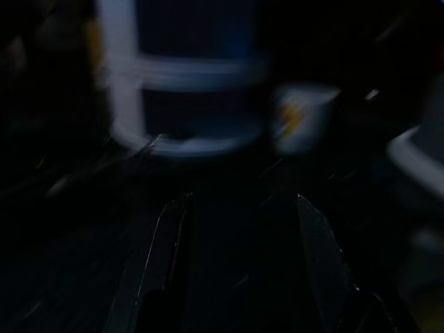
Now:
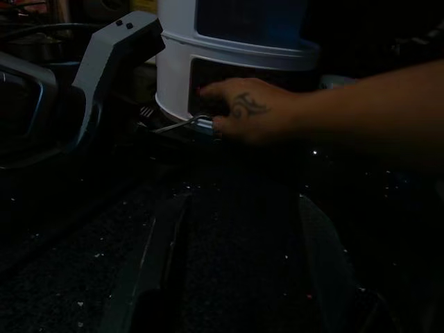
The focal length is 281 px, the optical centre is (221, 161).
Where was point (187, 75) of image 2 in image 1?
[139, 100]
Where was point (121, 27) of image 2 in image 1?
moved
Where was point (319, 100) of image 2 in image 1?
moved
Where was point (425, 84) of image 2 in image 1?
moved
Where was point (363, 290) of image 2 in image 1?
on the gripper
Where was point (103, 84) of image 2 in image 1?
moved
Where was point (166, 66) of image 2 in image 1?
[118, 92]
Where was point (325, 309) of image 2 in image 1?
on the gripper
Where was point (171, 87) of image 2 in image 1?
[126, 112]
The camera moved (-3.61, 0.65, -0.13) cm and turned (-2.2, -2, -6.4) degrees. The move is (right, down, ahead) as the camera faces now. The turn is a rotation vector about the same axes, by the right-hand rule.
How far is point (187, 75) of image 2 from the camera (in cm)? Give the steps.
Match in image 1: (139, 100)
Lens distortion: small
Without the rotation = (139, 100) rotated by (2.2, 2, 6.4) degrees = (157, 81)
Shift in x = 157 - 187 = -30 px
Pixels from centre = 157 - 221 = -64 px
Depth = (focal length × move right - pixels from centre × move ahead) / shift = (281 × (-3.61) - (-64) × (-0.13)) / (-30) = (-1014.41 - 8.32) / (-30) = -1022.73 / (-30) = 34.1 cm
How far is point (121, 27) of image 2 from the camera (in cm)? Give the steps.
Match in image 1: it moved, so can't triangulate
Estimated depth ≈ 23.0 cm
